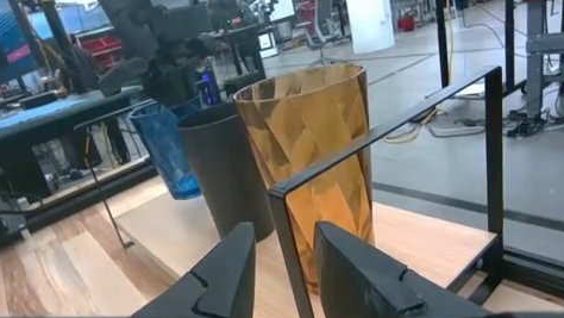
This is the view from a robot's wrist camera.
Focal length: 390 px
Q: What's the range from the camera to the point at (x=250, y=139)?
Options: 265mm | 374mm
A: 265mm
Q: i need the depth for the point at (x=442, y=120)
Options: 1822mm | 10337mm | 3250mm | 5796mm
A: 3250mm
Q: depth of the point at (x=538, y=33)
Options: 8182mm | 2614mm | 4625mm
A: 2614mm
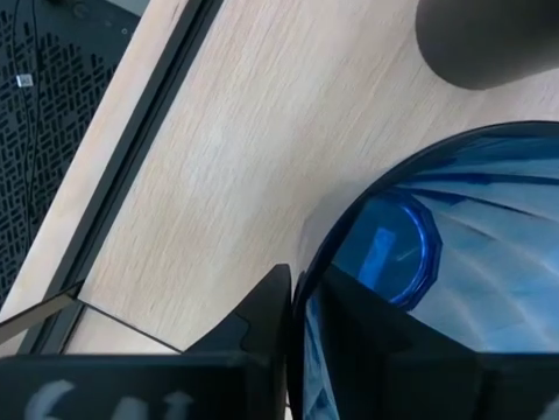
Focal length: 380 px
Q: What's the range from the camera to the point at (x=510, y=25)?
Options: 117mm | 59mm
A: 117mm
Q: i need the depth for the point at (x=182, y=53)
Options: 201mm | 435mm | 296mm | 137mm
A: 201mm
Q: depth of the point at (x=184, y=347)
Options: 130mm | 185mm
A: 185mm
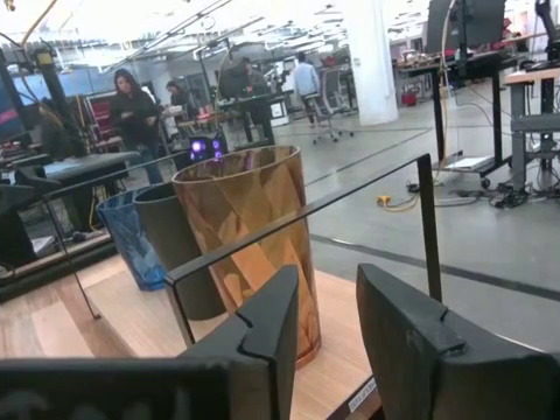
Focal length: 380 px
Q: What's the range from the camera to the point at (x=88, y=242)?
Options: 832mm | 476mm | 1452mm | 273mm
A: 832mm
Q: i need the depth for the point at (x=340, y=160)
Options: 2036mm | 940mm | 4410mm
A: 4410mm
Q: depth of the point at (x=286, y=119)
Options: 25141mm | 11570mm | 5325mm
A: 5325mm
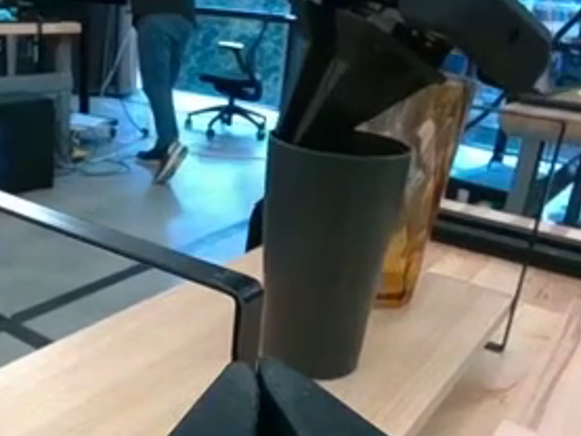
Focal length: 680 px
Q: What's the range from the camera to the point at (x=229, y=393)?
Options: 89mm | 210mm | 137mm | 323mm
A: 89mm
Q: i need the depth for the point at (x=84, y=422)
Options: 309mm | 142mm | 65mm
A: 309mm
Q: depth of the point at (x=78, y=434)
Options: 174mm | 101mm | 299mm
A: 299mm
